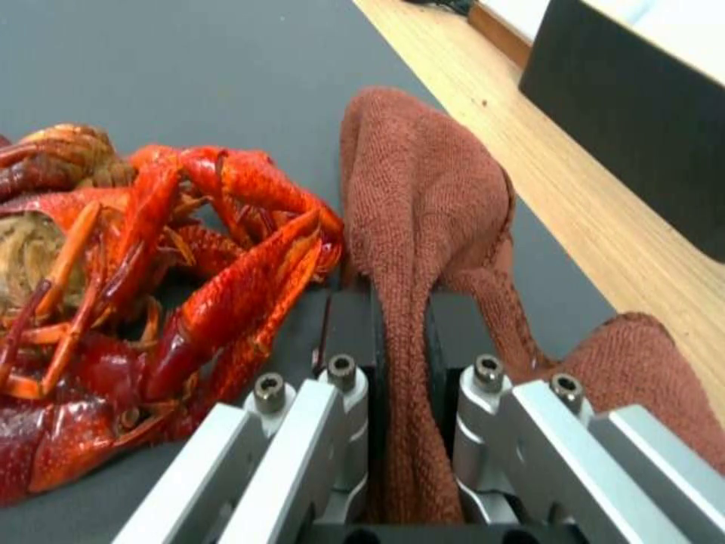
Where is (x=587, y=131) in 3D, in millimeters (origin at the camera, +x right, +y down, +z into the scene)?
(226, -108, 368)

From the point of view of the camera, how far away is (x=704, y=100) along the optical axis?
29.3 centimetres

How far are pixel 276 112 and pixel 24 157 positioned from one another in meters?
0.127

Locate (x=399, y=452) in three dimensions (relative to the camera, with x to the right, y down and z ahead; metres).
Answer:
(0.010, 0.036, 0.098)

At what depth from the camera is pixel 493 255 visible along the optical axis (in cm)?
15.1

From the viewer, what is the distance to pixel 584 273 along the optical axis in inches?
9.13

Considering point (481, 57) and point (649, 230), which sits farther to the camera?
point (481, 57)

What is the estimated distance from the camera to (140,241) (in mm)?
123

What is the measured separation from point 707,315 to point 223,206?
0.307m

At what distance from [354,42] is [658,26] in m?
0.291

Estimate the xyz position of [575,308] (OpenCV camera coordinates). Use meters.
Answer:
(0.118, 0.015, 0.203)

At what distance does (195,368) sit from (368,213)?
0.219ft

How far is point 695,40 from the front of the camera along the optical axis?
0.330m

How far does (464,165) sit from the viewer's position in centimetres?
14.7

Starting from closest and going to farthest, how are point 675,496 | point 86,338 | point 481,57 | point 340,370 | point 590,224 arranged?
1. point 675,496
2. point 340,370
3. point 86,338
4. point 590,224
5. point 481,57

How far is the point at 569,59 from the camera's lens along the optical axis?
0.367 m

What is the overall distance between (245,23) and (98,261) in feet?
0.749

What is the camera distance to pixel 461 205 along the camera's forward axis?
5.42 inches

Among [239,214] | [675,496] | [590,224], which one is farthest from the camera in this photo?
[590,224]

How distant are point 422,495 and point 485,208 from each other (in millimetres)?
85

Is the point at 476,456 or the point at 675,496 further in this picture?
the point at 476,456

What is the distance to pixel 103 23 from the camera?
0.751 feet
